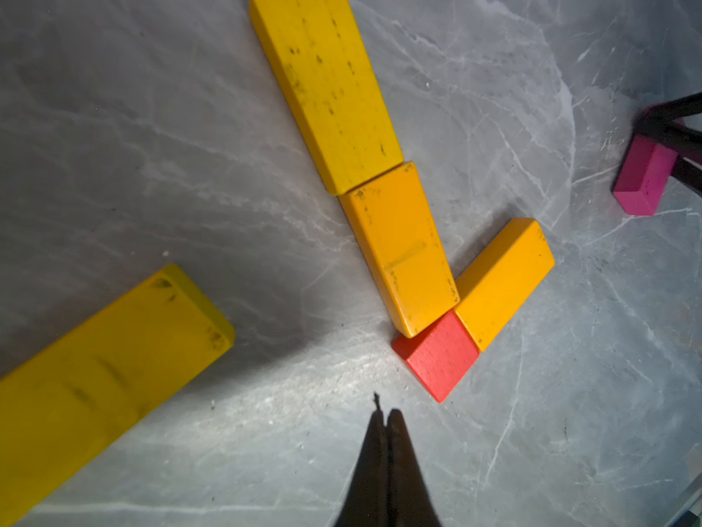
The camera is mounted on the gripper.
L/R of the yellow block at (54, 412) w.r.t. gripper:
Left.
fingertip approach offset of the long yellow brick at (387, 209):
44 millimetres.
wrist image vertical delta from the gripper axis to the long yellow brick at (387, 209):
54 millimetres up.
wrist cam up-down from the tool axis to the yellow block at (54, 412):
20 millimetres up.
